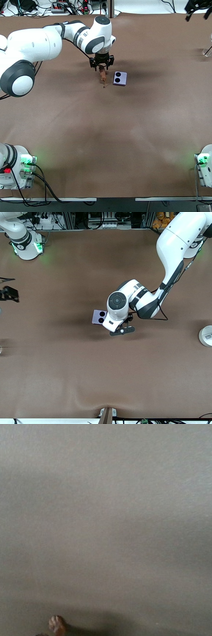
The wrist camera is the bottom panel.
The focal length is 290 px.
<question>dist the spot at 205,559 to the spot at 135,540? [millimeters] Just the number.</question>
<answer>43</answer>
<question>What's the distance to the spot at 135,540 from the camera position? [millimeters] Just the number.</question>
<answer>172</answer>
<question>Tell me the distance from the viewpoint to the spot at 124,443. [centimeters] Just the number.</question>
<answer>16</answer>
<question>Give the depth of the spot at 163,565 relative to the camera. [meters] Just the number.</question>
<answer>0.17</answer>
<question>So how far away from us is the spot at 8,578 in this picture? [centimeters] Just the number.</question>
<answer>18</answer>
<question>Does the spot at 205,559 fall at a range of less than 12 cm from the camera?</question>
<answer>No</answer>
